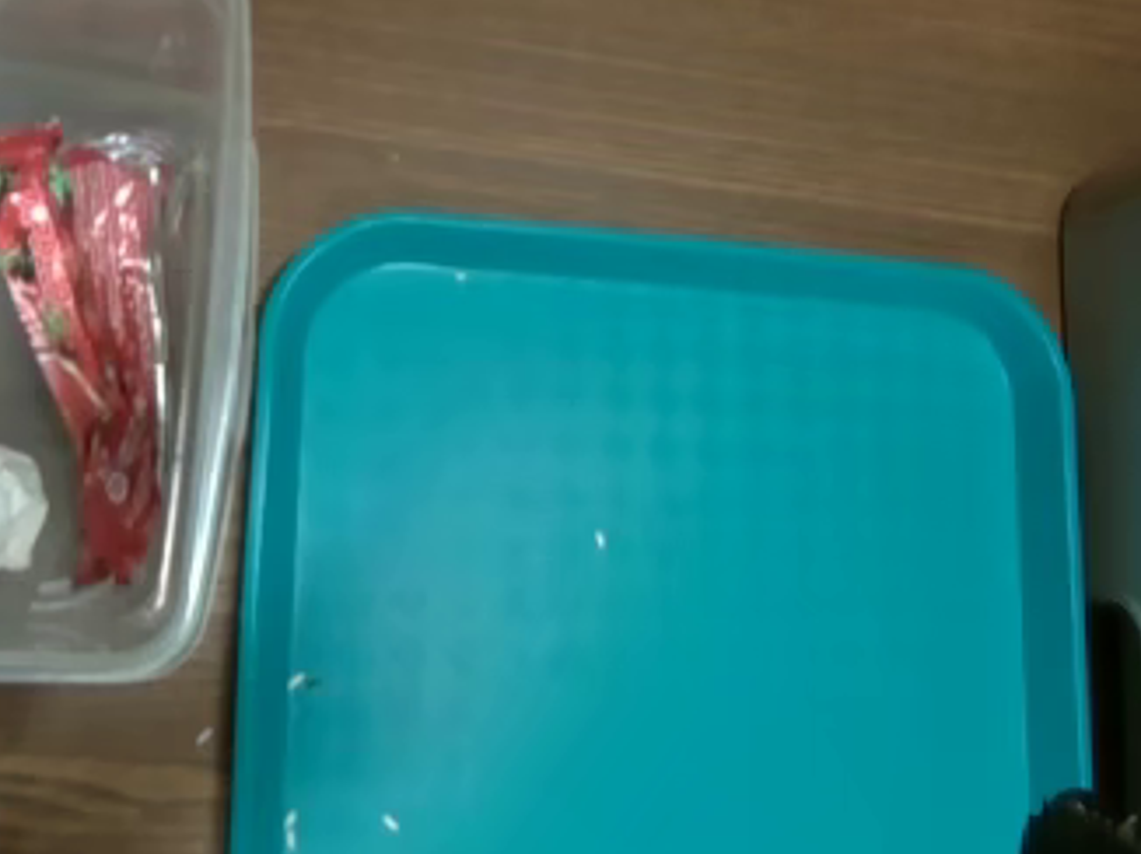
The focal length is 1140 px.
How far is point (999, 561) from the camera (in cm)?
42.5
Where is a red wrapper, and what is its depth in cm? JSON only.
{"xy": [75, 201], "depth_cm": 33.4}
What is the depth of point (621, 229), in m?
0.412
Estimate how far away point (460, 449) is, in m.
0.384
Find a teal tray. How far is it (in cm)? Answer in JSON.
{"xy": [666, 715], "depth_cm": 38.6}
